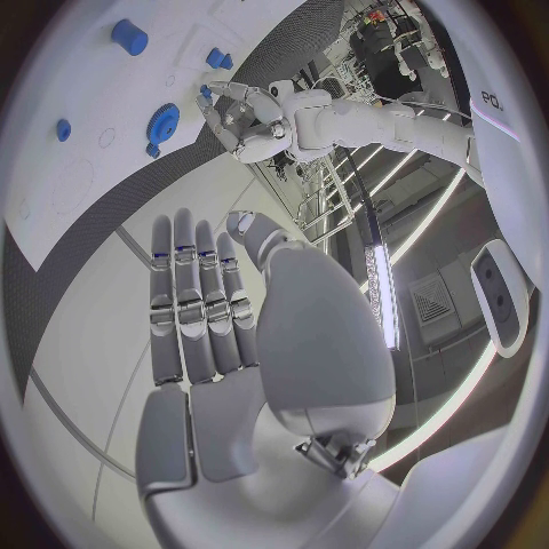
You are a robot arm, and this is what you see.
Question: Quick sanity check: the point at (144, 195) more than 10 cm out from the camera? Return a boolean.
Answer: true

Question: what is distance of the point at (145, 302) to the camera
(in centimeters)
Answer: 91.6 cm

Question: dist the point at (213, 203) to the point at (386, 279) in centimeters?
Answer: 115.2 cm

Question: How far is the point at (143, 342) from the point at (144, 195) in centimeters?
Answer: 104.3 cm

